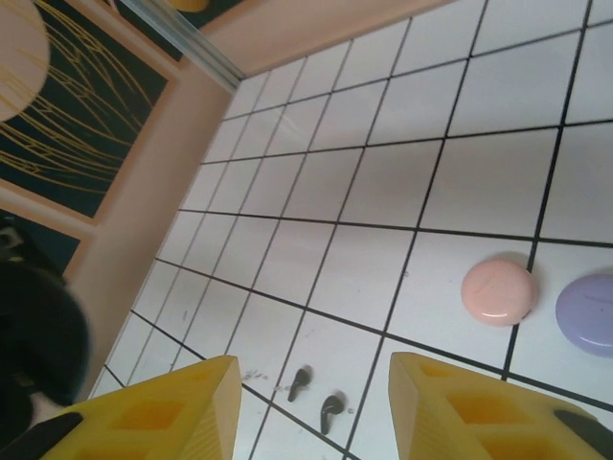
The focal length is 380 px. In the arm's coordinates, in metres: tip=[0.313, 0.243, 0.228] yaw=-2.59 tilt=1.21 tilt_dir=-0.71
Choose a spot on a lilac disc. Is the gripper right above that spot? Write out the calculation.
Lilac disc: at (584, 307)
Going straight down, the gripper lands at: (540, 451)
Gap right in the picture ≈ 0.055 m
Gap up in the picture ≈ 0.070 m
Picture right, in the arm's axes = (cos(yaw), sin(yaw)) = (cos(-2.59), sin(-2.59)) = (-0.852, -0.524)
Picture up, in the arm's axes = (-sin(yaw), cos(yaw)) = (0.524, -0.852)
Move = gap right × picture right + gap up × picture up = 0.055 × (-0.852, -0.524) + 0.070 × (0.524, -0.852) = (-0.010, -0.088) m
Goal = tip + move = (0.313, 0.243) + (-0.010, -0.088) = (0.303, 0.155) m
Distance to move = √((-0.010)² + (-0.088)²) = 0.089 m
Lined up (within 0.02 m)? 0.089 ≥ 0.02, so no
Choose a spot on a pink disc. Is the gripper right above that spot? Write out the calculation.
Pink disc: at (499, 287)
Going straight down, the gripper lands at: (540, 451)
Gap right in the picture ≈ 0.013 m, after correcting for the viewing angle (in raw pixels, the point is left of the landing spot)
Gap up in the picture ≈ 0.097 m
Picture right, in the arm's axes = (cos(yaw), sin(yaw)) = (cos(-2.59), sin(-2.59)) = (-0.852, -0.524)
Picture up, in the arm's axes = (-sin(yaw), cos(yaw)) = (0.524, -0.852)
Move = gap right × picture right + gap up × picture up = 0.013 × (-0.852, -0.524) + 0.097 × (0.524, -0.852) = (0.040, -0.089) m
Goal = tip + move = (0.313, 0.243) + (0.040, -0.089) = (0.353, 0.154) m
Distance to move = √(0.040² + (-0.089)²) = 0.098 m
Lined up (within 0.02 m)? 0.098 ≥ 0.02, so no
